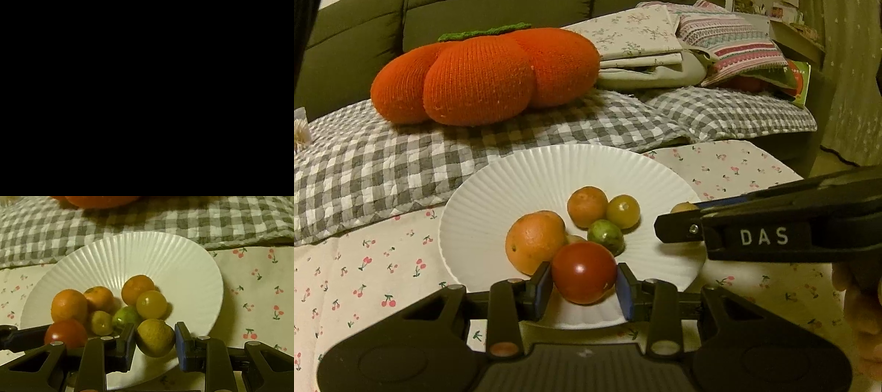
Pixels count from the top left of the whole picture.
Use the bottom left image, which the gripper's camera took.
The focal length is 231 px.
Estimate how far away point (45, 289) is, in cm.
25.3
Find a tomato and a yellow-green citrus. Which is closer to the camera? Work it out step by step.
Tomato: pixel (65, 334), depth ≈ 16.5 cm
Yellow-green citrus: pixel (156, 337), depth ≈ 12.8 cm
Depths: 12.8 < 16.5
Closer: yellow-green citrus
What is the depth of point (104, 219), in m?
0.34
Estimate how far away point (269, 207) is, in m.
0.30
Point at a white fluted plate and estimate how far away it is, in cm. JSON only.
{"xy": [156, 257], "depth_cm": 27.6}
